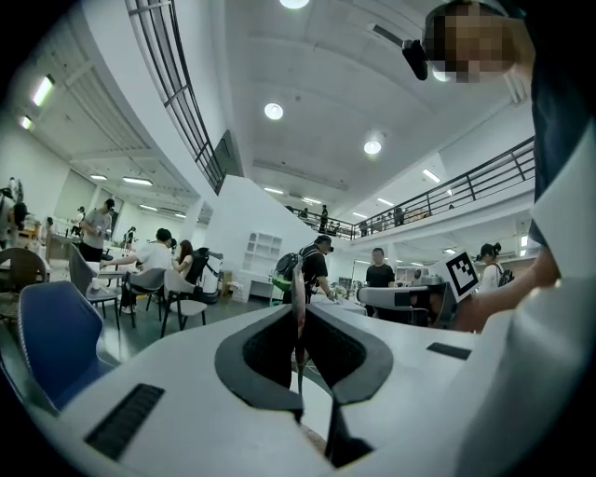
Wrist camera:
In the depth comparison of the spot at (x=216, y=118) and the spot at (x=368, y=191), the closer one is the spot at (x=216, y=118).
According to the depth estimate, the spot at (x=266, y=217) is 4.51m from the camera.
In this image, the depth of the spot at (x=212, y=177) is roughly 4.16m.
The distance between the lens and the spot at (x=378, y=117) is 3.46m.
